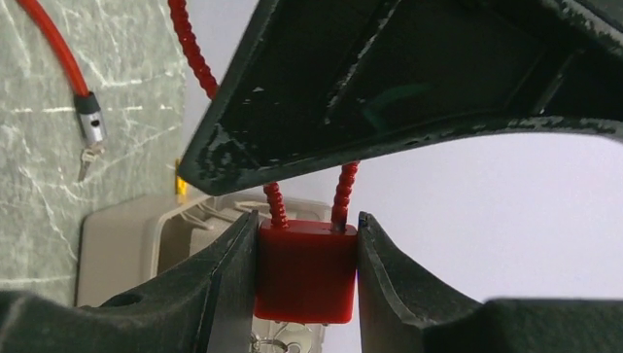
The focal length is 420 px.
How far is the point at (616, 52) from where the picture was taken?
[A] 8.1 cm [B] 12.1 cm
[A] 8.1 cm
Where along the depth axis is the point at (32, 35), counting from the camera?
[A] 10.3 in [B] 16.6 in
[B] 16.6 in
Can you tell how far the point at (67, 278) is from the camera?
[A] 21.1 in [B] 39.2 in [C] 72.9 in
[A] 21.1 in
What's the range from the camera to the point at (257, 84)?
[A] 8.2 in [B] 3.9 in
[B] 3.9 in
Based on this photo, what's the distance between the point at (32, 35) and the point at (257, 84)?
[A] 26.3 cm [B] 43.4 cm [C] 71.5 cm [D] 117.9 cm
[B] 43.4 cm
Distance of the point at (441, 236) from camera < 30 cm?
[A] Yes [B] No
[B] No
